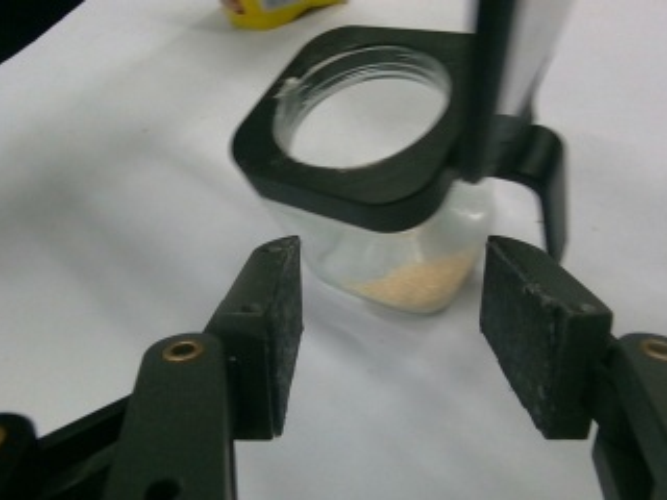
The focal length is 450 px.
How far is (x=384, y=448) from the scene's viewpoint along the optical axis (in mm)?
165

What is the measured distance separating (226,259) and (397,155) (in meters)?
0.138

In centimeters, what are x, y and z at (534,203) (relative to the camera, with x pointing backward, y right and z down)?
(-19.8, 9.0, -2.1)

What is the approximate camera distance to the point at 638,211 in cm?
18.0

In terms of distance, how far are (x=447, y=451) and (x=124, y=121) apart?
312mm

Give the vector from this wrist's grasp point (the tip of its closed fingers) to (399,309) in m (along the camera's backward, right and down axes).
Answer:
(-0.080, 0.013, 0.019)

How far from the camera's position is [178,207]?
0.890 ft

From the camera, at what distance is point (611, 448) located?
2.45 inches

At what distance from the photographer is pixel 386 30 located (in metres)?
0.159

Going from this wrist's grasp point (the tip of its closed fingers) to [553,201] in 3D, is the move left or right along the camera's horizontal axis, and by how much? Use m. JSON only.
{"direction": "right", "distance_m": 0.050}

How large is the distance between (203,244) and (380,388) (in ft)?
0.418

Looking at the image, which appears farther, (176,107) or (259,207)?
(176,107)

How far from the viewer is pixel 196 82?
1.108ft

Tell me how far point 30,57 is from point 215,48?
0.227 meters

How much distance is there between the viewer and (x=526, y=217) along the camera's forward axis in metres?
0.195

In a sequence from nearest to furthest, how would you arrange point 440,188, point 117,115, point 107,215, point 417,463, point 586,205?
point 440,188, point 417,463, point 586,205, point 107,215, point 117,115

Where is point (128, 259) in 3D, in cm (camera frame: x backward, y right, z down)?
(-26.2, -11.6, 0.5)

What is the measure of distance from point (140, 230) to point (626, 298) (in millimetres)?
249

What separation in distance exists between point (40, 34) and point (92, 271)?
1.176 feet

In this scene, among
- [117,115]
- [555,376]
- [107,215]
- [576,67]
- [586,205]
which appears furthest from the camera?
[117,115]

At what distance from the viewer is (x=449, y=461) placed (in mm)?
155

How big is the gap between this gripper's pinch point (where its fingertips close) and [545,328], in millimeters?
46

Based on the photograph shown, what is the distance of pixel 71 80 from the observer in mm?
399

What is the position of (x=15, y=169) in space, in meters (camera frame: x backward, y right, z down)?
(-0.350, -0.238, -0.060)

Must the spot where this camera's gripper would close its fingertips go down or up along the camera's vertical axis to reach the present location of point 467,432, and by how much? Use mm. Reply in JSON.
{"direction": "down", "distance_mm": 58}

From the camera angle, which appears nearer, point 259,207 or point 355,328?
point 355,328

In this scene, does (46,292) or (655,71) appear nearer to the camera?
(655,71)
